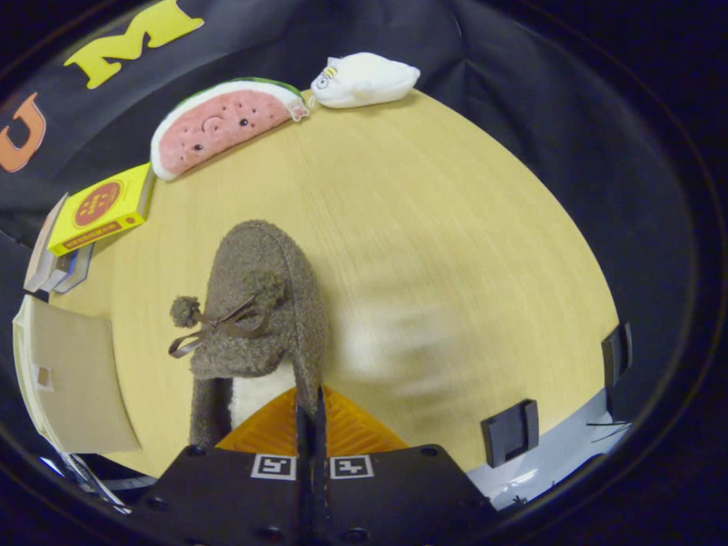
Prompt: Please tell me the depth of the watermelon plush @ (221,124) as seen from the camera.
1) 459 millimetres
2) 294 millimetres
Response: 2

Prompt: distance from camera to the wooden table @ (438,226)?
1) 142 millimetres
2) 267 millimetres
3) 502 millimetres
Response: 2

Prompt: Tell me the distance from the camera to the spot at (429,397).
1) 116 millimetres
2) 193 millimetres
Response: 2

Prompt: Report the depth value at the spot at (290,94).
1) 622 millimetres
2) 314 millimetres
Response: 2

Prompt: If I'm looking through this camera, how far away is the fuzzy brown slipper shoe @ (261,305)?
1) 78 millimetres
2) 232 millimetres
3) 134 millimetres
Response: 3

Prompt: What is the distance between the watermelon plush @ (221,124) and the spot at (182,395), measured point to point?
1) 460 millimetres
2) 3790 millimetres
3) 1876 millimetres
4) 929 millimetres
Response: 1

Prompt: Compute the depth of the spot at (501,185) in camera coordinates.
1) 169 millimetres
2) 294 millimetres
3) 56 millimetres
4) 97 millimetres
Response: 2

